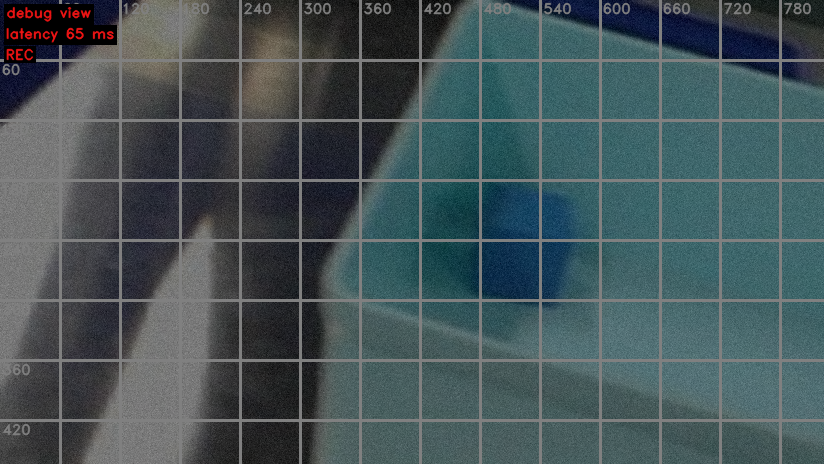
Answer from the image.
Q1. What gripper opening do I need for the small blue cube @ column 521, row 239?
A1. ~4.0 cm.

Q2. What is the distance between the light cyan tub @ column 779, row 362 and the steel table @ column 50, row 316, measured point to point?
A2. ~29.0 cm.

